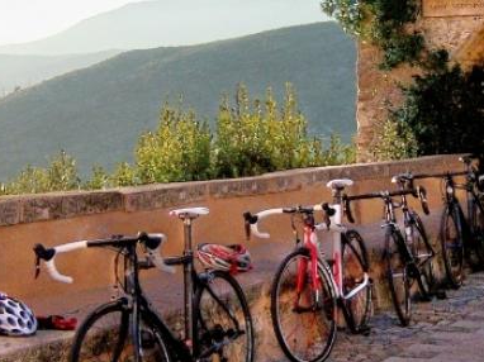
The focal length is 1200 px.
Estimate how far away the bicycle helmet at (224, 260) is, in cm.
682.8
